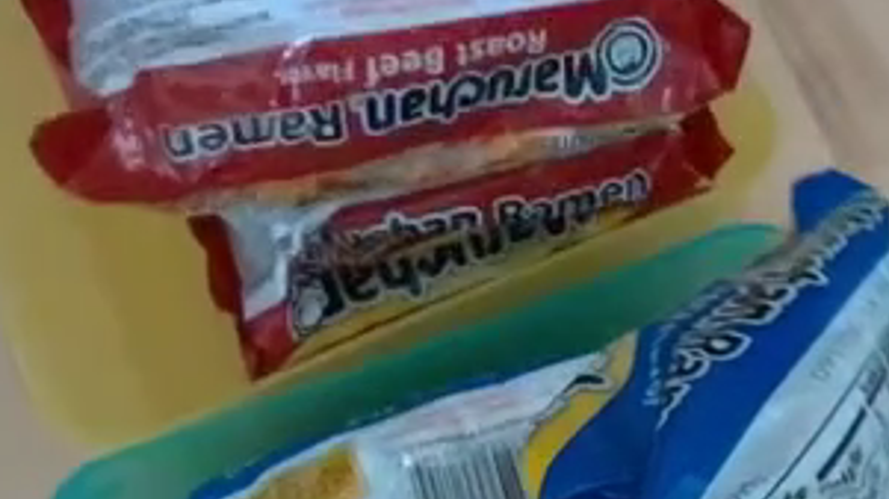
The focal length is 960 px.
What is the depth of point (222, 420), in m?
0.21
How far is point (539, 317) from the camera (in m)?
0.23
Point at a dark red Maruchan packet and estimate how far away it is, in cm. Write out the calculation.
Pixel: (397, 252)
Opposite edges: (213, 301), (686, 200)
Apparent size = sqrt((686 - 213)**2 + (301 - 200)**2) = 484 px
Real size ~ 11.6 cm
Distance from the camera = focal length * real size / apparent size = 960 * 11.6 / 484 = 23.0 cm
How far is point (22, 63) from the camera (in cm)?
30.2
